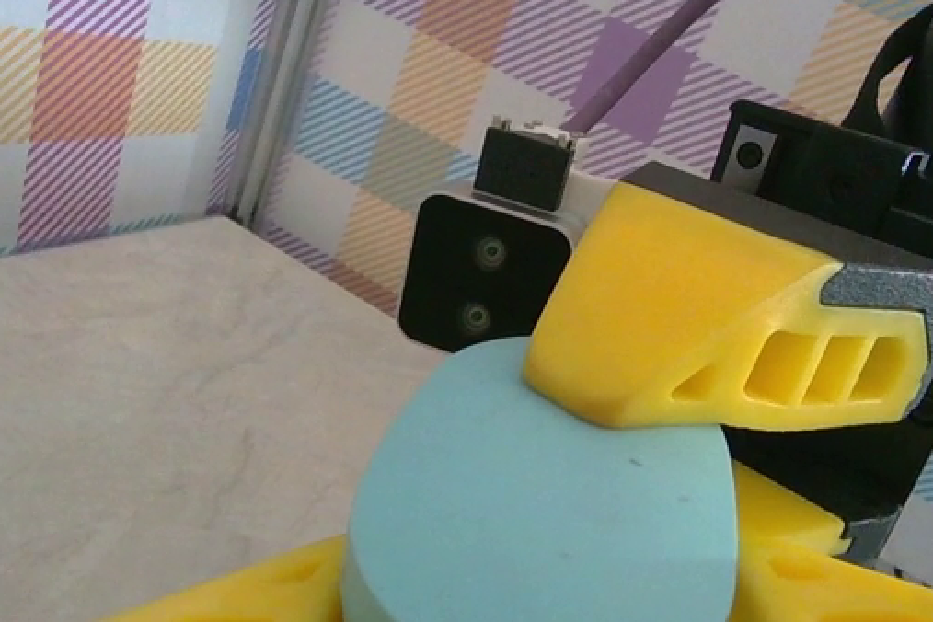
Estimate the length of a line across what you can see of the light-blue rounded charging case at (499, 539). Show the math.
Actual span ≈ 3.8 cm
Opposite edges: (348, 539), (737, 539)
Apparent span = 737 − 348 = 389 px
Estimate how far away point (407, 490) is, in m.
0.073
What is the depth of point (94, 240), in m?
0.651
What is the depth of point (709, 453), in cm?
8.5
